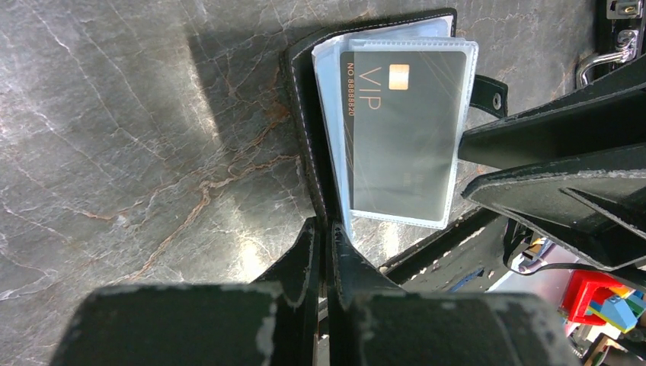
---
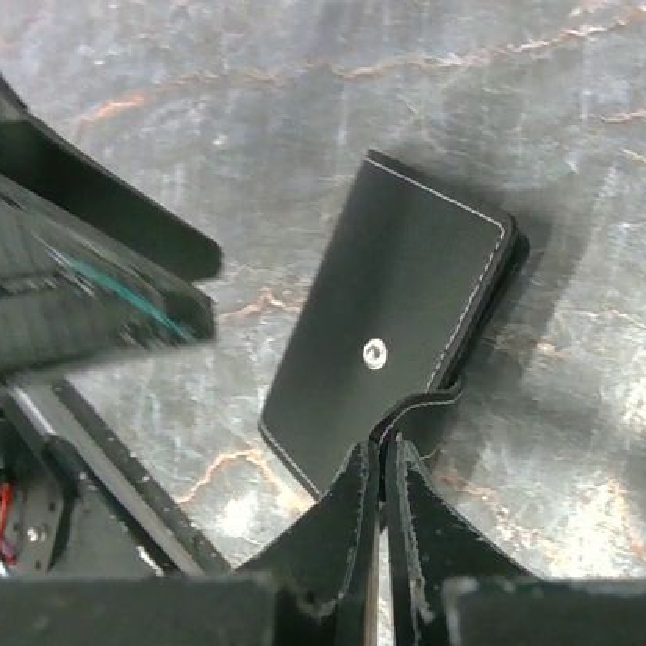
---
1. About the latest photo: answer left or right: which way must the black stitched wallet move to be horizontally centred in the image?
left
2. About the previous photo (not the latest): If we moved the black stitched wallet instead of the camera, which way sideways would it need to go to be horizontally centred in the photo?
left
